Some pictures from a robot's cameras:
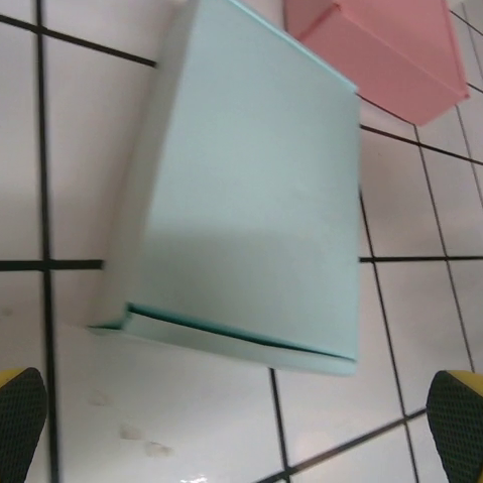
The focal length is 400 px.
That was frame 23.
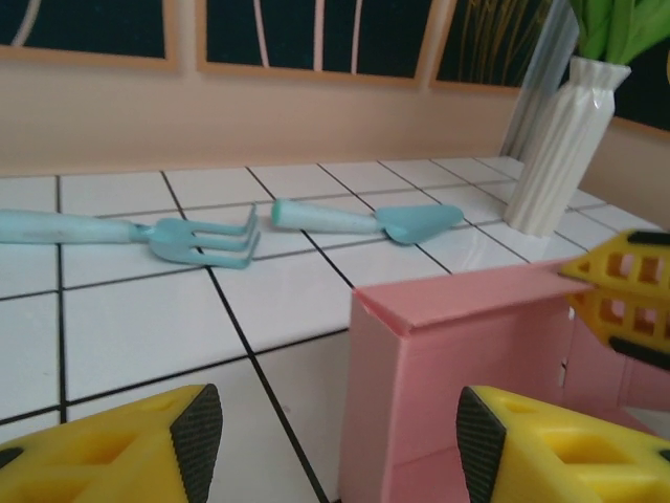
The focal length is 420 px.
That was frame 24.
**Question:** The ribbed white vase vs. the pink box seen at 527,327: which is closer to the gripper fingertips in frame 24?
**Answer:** pink box

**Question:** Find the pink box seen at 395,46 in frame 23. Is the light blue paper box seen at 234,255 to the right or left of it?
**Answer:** left

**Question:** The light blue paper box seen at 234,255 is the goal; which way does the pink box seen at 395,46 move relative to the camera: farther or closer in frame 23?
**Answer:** closer

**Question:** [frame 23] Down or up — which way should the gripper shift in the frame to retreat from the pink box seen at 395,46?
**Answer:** down

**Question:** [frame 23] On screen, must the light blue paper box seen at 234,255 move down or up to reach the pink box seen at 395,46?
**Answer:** up

